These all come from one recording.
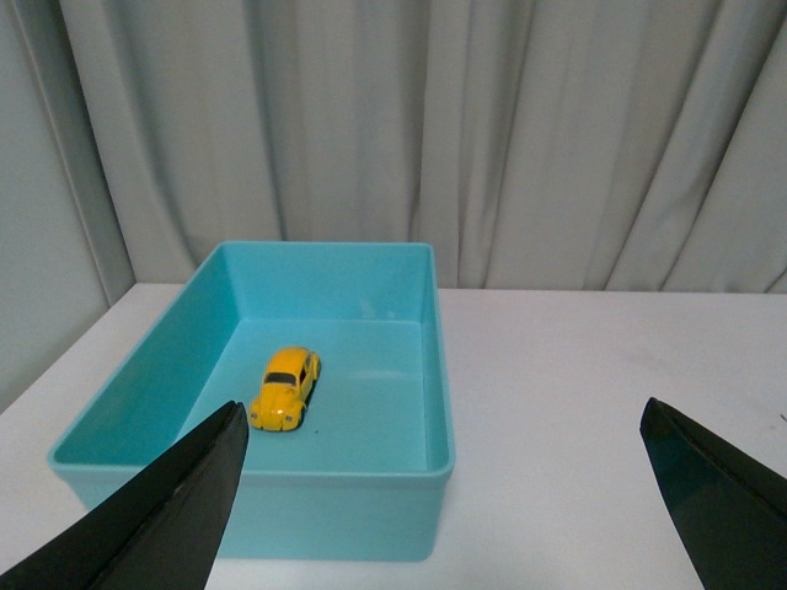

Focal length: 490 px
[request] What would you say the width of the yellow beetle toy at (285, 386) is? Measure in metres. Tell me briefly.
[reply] Close to 0.041 meters.
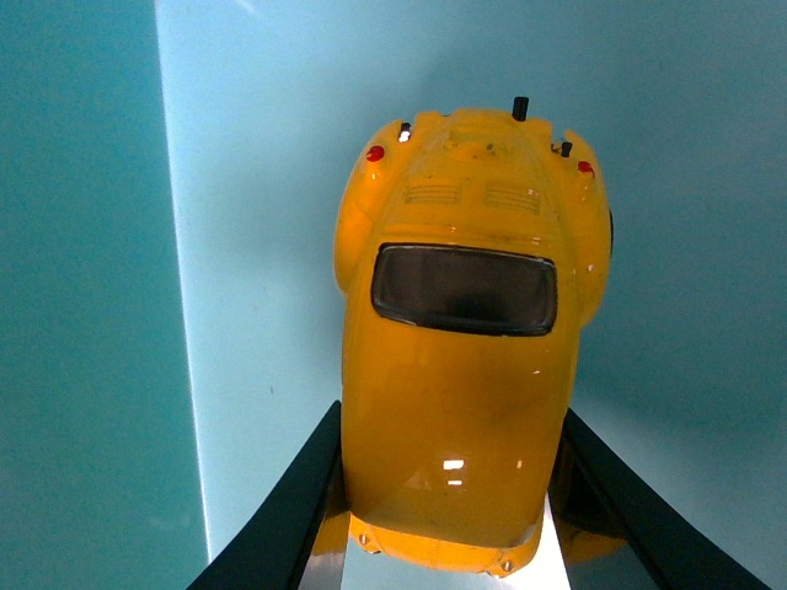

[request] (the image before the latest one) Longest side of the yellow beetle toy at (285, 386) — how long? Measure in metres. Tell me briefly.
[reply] Probably 0.083 meters.
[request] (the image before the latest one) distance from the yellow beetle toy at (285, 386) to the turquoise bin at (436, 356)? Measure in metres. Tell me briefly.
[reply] Approximately 0.137 meters.
